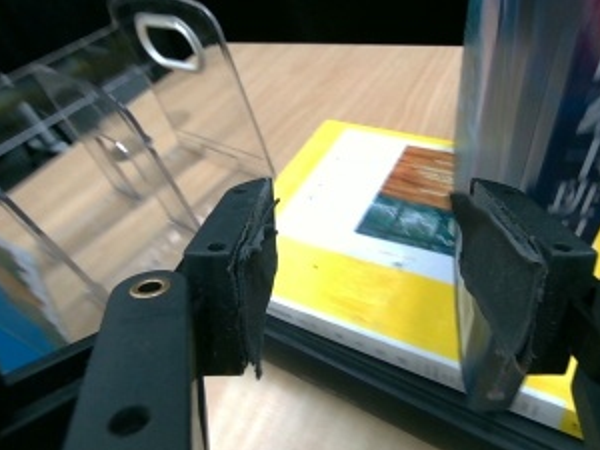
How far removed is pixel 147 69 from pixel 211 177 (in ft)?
0.353

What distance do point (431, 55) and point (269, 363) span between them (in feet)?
1.255

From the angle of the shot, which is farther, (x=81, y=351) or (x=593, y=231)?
(x=593, y=231)

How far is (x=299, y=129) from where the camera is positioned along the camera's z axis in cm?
42.9

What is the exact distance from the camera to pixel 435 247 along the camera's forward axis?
21.5 centimetres

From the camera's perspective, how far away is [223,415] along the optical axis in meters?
0.240

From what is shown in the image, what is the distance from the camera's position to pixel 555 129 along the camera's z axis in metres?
0.097

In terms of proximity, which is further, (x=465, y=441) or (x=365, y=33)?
(x=365, y=33)

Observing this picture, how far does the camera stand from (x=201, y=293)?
0.267 ft

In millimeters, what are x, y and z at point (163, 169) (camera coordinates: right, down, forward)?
(-88, -36, 290)

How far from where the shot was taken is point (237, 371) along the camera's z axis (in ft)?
0.280

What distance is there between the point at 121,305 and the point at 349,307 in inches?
5.62

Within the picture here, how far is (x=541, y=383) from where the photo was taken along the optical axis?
15.5cm

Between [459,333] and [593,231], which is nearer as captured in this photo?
[593,231]

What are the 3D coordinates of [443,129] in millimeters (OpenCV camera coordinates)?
(127, -85, 373)

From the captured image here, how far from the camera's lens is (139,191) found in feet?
1.357

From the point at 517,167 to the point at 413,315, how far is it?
0.102 metres

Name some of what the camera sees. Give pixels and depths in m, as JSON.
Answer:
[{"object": "book", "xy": [569, 83], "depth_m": 0.090}, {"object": "yellow cover", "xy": [349, 275], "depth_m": 0.217}]
